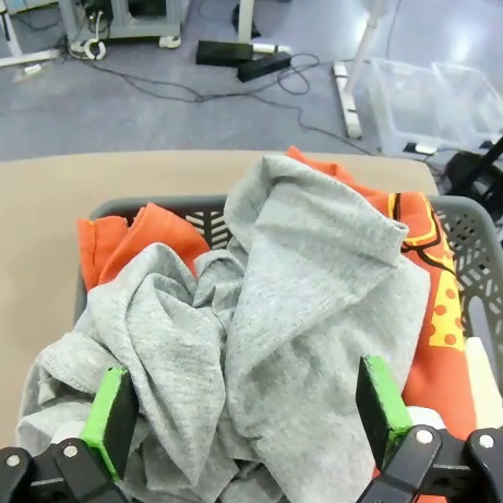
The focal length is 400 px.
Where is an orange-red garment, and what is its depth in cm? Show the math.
Location: (107, 243)
Edges: (80, 252), (200, 235)
Apparent size = √((200 - 80)² + (252 - 235)²) = 121 px
True size ≈ 7.7 cm
Distance from the camera = focal length × true size / apparent size = 400 × 7.7 / 121 = 25.5 cm
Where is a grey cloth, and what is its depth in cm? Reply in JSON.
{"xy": [241, 355], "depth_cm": 14.8}
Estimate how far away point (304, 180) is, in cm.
19.3
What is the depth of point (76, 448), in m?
0.091
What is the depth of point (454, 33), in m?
2.040
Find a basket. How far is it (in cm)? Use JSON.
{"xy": [481, 267], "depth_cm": 28.9}
